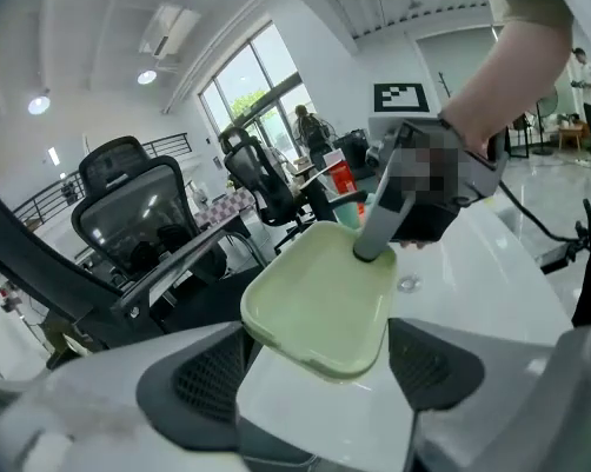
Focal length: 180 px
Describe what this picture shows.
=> A pale green tray with rounded corners is held up over a white table by a hand-held gripper, in a bright workspace with black mesh office chairs, tall windows and people in the background.
How far is the dish at pixel (321, 300) from where the picture was taken? (Unit: feet) Answer in a sentence.
=> It's roughly 0.4ft from the lens.
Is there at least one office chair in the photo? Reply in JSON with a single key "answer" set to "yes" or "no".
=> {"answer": "yes"}
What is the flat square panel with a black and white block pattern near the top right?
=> It is a printed visual marker, like those used for camera tracking.
